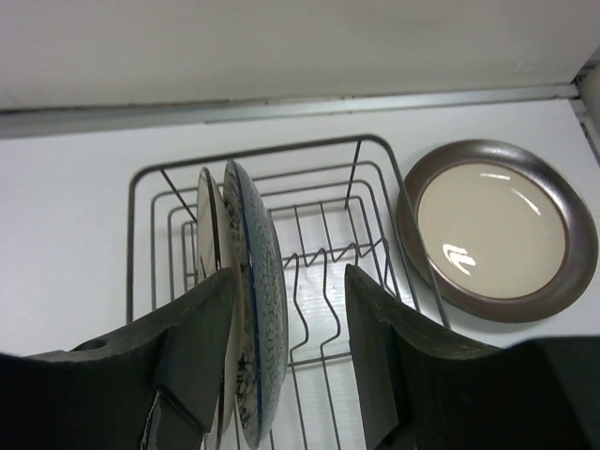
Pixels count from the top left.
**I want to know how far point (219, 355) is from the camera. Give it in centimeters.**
Roughly 11.7 centimeters

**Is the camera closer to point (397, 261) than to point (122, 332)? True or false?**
False

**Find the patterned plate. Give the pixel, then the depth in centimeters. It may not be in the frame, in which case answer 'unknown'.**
(261, 282), 19.7 centimeters

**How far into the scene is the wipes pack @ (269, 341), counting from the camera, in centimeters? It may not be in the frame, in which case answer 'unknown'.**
unknown

